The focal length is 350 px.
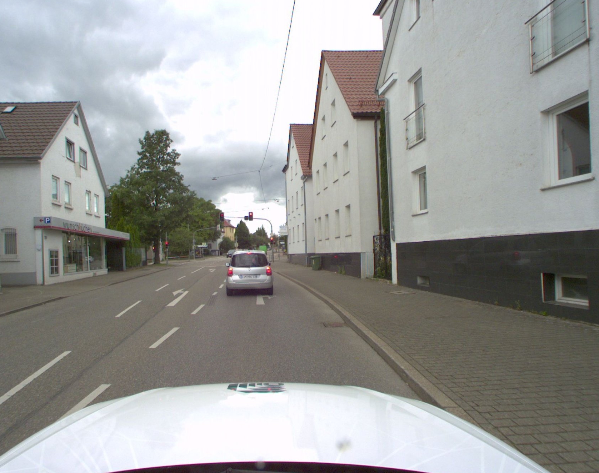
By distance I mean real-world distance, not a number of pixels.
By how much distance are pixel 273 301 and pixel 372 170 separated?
8.49 metres

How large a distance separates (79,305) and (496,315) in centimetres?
1142

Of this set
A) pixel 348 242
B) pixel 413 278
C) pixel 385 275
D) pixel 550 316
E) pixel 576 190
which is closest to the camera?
pixel 576 190

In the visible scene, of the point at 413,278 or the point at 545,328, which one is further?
the point at 413,278

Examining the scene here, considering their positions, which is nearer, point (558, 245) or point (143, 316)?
point (558, 245)

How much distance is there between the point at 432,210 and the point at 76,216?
20.6 m

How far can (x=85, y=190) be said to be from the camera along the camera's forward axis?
871 inches

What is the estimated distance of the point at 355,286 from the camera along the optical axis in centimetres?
1306

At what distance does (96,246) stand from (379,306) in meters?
28.8

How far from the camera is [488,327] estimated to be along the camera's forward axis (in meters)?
6.25

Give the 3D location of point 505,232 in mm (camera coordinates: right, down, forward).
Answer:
(4268, -55, 8032)

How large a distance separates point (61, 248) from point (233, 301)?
555 inches

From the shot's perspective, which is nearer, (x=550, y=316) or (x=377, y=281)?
(x=550, y=316)

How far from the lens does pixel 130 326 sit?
6915 millimetres

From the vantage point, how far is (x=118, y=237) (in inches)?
1056

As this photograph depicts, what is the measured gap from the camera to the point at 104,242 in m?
25.2

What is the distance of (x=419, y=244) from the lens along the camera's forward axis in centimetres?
1135

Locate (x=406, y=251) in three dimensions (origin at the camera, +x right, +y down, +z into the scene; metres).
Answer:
(3.46, 0.53, 12.14)

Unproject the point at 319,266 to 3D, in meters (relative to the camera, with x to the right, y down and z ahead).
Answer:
(1.12, 1.93, 22.77)

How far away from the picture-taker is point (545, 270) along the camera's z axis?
7.12m

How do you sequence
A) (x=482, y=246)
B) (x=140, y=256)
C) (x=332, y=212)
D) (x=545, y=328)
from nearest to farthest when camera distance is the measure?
(x=545, y=328), (x=482, y=246), (x=332, y=212), (x=140, y=256)

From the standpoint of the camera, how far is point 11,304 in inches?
409

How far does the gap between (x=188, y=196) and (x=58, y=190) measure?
2610 centimetres
